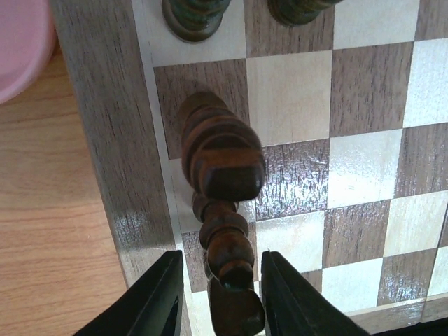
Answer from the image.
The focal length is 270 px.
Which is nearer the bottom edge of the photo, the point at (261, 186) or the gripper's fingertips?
The gripper's fingertips.

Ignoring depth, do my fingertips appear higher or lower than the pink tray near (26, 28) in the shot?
Lower.

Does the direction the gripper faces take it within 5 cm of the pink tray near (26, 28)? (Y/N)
N.

